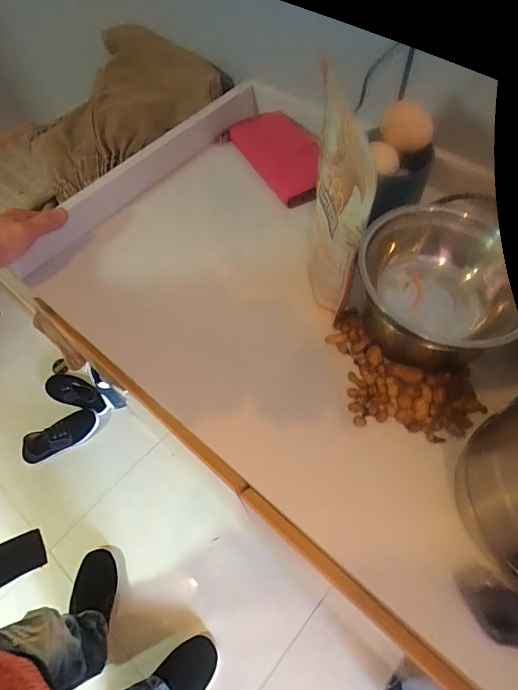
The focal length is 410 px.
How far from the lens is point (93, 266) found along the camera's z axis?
1.557 ft

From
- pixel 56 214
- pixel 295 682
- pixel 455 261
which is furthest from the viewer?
pixel 295 682

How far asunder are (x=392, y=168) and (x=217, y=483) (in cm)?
93.3

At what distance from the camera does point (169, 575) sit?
105.5cm

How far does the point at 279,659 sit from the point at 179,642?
23.8 cm

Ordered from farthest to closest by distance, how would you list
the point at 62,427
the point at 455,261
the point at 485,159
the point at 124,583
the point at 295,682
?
the point at 62,427 > the point at 124,583 > the point at 295,682 > the point at 485,159 > the point at 455,261

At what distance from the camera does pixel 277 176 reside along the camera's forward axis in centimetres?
68.2

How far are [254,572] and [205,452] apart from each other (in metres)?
0.801

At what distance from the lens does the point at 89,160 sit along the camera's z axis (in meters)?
0.655

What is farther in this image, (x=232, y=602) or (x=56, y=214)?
(x=232, y=602)

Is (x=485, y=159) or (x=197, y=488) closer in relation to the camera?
(x=485, y=159)

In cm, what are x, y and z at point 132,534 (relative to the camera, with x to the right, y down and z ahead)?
(-34.4, 51.7, 110.8)

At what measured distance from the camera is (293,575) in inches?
39.85

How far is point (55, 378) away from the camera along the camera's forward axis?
1.310 meters

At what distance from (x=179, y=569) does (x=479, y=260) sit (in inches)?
41.40

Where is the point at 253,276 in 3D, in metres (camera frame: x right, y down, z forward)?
(-0.006, -0.082, 0.491)

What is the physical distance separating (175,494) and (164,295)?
81.8cm

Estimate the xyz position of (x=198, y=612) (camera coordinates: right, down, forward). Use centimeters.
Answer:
(-15.0, 66.1, 100.3)

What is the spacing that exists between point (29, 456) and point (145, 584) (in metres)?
0.509

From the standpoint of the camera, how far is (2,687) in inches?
11.79

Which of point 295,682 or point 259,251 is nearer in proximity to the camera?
point 259,251

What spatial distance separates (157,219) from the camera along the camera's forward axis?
0.509 m

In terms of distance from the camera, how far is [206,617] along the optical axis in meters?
0.998
